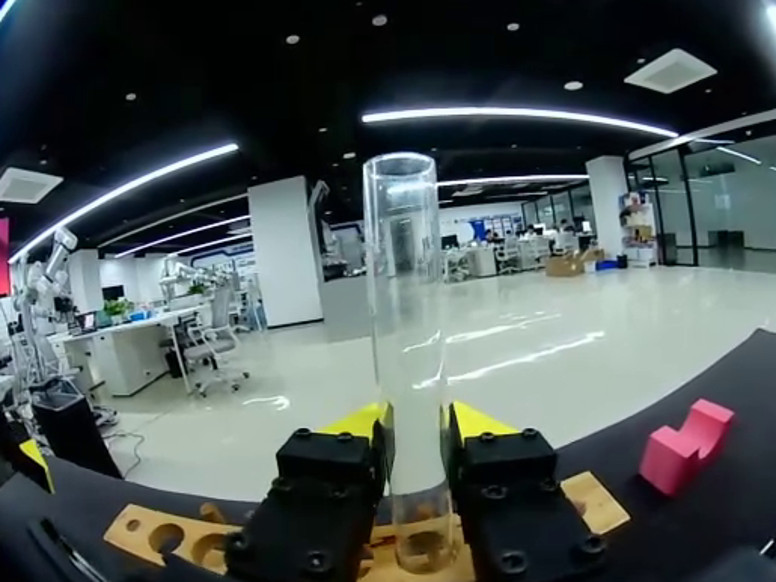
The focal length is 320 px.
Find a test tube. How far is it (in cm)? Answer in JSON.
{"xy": [401, 195], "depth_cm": 9.0}
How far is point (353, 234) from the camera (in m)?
5.59
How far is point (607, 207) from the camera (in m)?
5.48
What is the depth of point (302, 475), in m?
0.07
